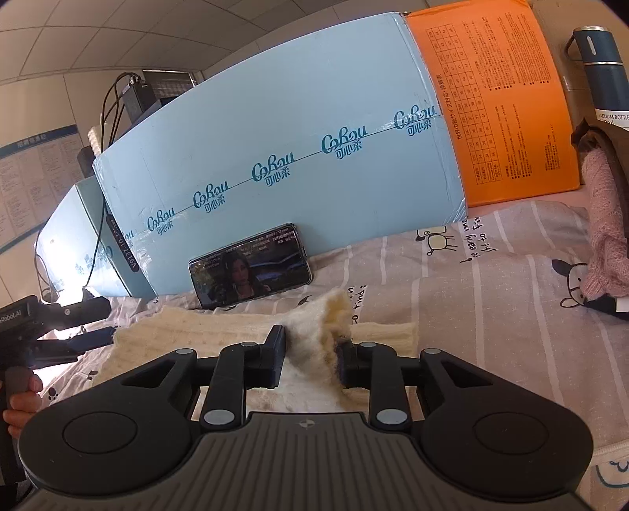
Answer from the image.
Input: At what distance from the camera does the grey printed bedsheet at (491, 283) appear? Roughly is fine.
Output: From the viewpoint of this photo, the grey printed bedsheet at (491, 283) is 7 in away.
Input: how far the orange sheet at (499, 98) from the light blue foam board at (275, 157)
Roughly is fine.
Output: A string stretched from the orange sheet at (499, 98) to the light blue foam board at (275, 157) would measure 12 in.
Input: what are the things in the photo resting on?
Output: a striped sheet with cartoon prints
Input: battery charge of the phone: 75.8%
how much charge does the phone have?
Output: 75.8%
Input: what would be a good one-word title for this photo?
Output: gripping
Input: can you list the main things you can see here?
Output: there's a black gripper holding a cream knitted cloth, a phone, light blue packages, an orange printed sheet, a dark blue bottle and something pink and fluffy.
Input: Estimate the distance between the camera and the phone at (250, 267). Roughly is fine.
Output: Relative to the camera, the phone at (250, 267) sits at a depth of 14 in.
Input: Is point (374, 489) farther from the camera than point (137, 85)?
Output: No.
